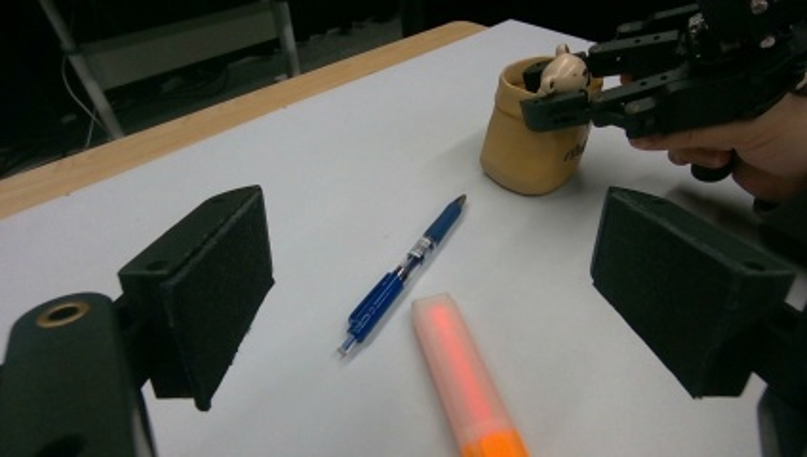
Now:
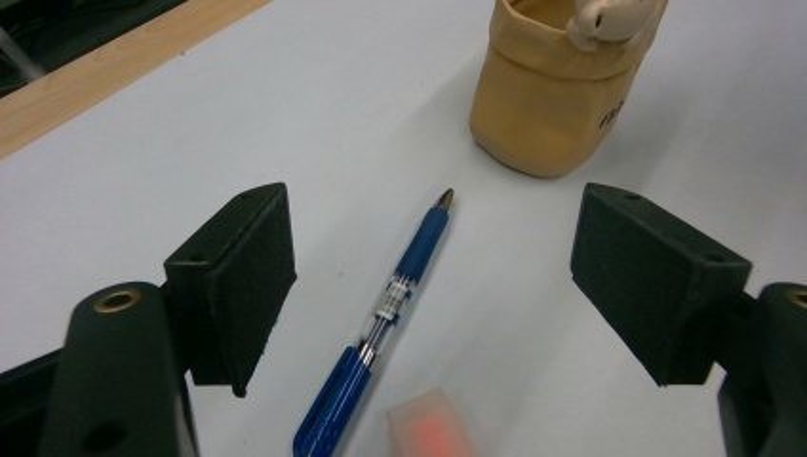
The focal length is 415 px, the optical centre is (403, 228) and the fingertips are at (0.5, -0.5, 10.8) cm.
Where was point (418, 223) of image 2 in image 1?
[440, 214]
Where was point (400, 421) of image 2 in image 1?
[422, 307]
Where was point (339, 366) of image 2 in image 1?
[381, 283]
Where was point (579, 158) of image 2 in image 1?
[554, 181]
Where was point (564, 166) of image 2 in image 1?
[543, 185]
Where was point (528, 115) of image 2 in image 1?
[518, 147]
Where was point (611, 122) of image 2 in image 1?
[575, 161]
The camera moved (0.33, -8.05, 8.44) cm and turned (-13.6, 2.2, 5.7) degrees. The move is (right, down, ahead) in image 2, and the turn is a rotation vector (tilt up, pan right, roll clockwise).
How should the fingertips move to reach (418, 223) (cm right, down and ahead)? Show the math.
Match in image 1: (440, 214)
Lens distortion: small
Without the rotation = (440, 214) rotated by (13.6, -2.2, -5.7) degrees = (418, 110)
Parallax in y = 110 - 223 = -113 px
Pixels from centre = 110 - 228 = -118 px
Depth = (focal length * move down - pixels from centre * move ahead) / parallax = (415 * (-8.05) - (-118) * 8.44) / (-113) = (-3340.75 - (-995.92)) / (-113) = -2344.83 / (-113) = 20.8 cm
Right of the camera = (x - centre x) * depth / focal length = (418 - 403) * 20.8 / 415 = 0.8 cm
Down from the camera = (y - centre y) * depth / focal length = (223 - 228) * 20.8 / 415 = -0.3 cm
Offset = (right, down, depth) - fingertips = (0.8, -0.3, 20.8) - (0.5, -0.5, 10.8) = (0.3, 0.2, 10.0) cm
Would the fingertips close on that exact spot? no
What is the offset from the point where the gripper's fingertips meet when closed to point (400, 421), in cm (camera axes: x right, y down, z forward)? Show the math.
Match in image 1: (422, 307)
Lens distortion: small
Without the rotation = (422, 307) rotated by (13.6, -2.2, -5.7) degrees = (409, 206)
Parallax in y = 206 - 421 = -215 px
Pixels from centre = 206 - 228 = -22 px
Depth = (focal length * move down - pixels from centre * move ahead) / parallax = (415 * (-8.05) - (-22) * 8.44) / (-215) = (-3340.75 - (-185.68)) / (-215) = -3155.07 / (-215) = 14.7 cm
Right of the camera = (x - centre x) * depth / focal length = (400 - 403) * 14.7 / 415 = -0.1 cm
Down from the camera = (y - centre y) * depth / focal length = (421 - 228) * 14.7 / 415 = 6.8 cm
Offset = (right, down, depth) - fingertips = (-0.1, 6.8, 14.7) - (0.5, -0.5, 10.8) = (-0.6, 7.3, 3.9) cm
Would the fingertips close on that exact spot? no
